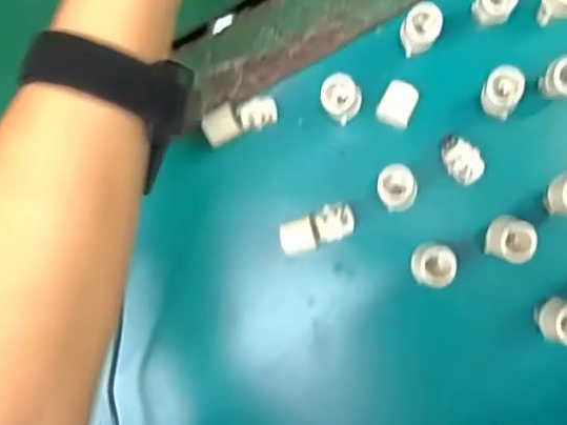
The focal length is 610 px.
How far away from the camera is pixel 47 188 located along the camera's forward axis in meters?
0.221

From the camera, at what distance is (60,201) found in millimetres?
223

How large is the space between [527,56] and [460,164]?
0.270 ft

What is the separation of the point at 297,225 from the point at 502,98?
0.134 m

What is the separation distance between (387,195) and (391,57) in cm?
9.6

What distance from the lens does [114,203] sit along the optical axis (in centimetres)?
23.9

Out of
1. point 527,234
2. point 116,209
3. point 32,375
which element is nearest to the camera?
point 32,375

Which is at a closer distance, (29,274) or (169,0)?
(29,274)

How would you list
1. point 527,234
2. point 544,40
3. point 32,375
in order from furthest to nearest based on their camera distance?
point 544,40, point 527,234, point 32,375

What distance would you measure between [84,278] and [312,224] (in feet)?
0.513

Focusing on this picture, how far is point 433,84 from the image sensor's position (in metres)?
0.375

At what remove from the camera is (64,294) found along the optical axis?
8.86 inches

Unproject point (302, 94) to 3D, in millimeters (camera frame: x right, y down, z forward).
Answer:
(12, -74, 377)

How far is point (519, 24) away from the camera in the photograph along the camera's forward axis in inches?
14.44

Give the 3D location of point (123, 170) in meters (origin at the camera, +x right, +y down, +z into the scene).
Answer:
(-0.064, -0.017, 0.241)

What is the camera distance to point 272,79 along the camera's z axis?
1.244 ft

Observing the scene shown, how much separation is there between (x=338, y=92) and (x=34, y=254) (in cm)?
19.2

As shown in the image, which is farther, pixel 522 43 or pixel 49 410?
pixel 522 43

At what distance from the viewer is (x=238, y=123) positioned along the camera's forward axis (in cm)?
36.7

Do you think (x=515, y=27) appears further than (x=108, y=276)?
Yes

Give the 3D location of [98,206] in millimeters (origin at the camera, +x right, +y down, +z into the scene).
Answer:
(-71, -2, 233)

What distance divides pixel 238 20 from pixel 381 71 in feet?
0.317

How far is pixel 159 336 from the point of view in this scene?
390 millimetres
